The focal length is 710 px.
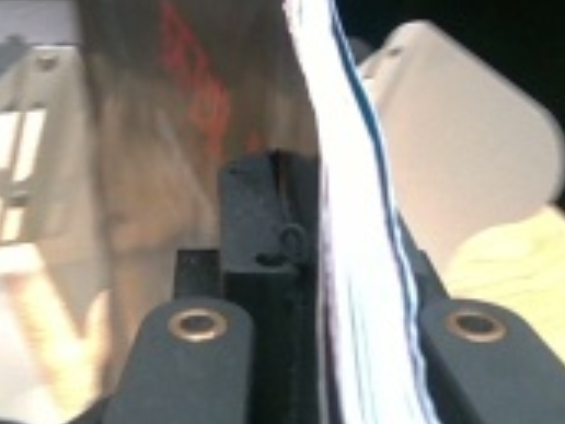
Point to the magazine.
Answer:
(179, 57)

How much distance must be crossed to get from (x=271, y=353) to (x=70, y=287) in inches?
14.10

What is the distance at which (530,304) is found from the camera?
588 millimetres

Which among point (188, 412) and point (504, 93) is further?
point (504, 93)

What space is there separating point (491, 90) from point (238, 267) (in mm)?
392

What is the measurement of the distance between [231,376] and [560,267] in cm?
62.6

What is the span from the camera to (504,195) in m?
0.45

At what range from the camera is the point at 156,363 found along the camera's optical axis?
0.07m

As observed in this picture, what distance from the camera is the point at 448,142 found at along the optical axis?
0.47 meters

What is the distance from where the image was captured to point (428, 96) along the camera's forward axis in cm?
47.5

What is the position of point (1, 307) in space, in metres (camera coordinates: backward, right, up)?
(-0.388, -0.157, -0.053)

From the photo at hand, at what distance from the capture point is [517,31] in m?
1.54

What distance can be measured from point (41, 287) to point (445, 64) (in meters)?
0.29

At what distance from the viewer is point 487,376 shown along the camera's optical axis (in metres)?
0.07

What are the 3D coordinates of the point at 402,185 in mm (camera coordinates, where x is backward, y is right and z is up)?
(-506, 82, 19)

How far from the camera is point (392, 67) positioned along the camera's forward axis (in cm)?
48.4
